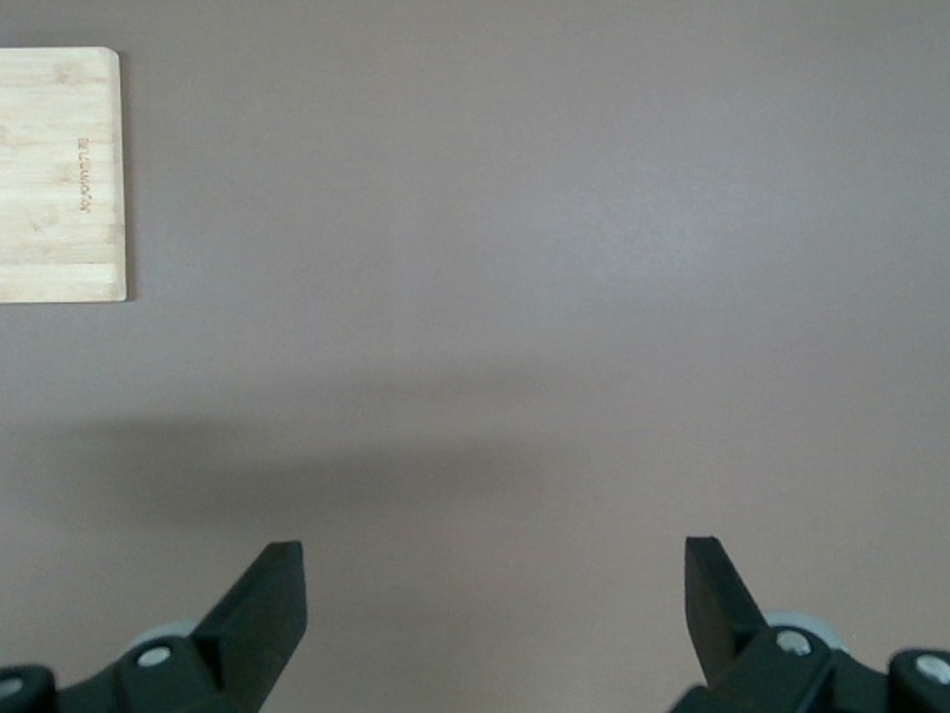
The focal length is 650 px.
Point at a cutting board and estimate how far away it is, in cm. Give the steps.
Position in the image: (60, 111)
Endpoints: (63, 49), (63, 301)
Apparent span = 301 - 49 = 252 px
Real span ≈ 23.7 cm
Distance = focal length · real span / apparent span = 650 · 23.7 / 252 = 61.1 cm
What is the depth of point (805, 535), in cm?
61.9
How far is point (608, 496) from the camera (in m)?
0.622
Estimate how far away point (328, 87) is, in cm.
61.2
